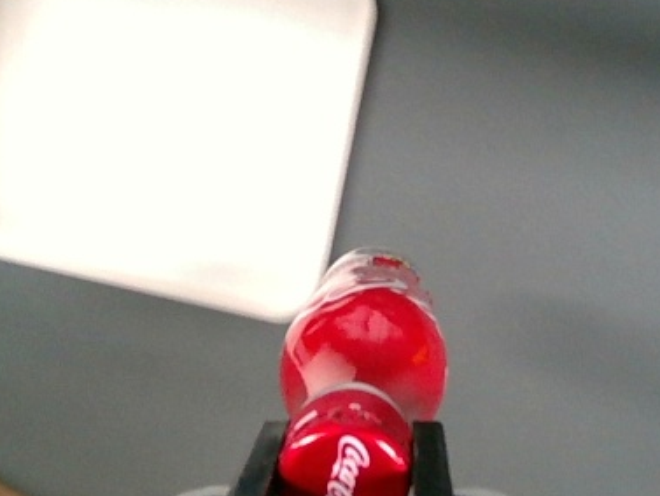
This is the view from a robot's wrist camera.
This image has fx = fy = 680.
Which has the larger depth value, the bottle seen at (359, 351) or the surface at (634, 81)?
surface at (634, 81)
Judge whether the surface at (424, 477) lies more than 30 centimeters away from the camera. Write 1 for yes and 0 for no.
0
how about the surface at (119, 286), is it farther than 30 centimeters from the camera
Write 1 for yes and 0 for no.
1
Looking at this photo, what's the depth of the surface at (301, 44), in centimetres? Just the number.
49.2
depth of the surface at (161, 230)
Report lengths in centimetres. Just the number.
52.7
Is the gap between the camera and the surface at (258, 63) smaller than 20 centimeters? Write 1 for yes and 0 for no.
0
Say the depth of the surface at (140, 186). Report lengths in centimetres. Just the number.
52.4
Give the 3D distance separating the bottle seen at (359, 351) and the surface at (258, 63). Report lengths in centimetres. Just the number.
36.9
